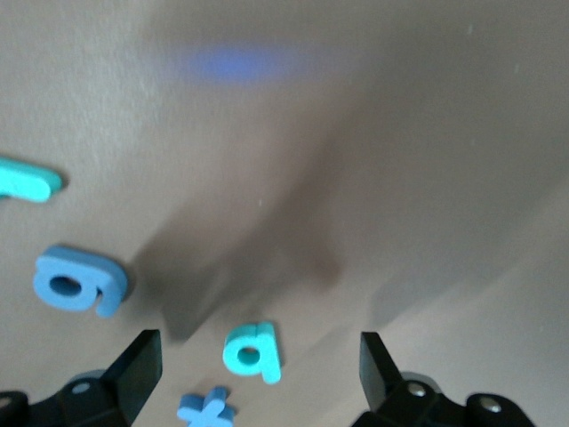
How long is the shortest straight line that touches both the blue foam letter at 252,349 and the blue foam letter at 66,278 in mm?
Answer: 48
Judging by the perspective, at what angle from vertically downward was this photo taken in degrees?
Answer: 24
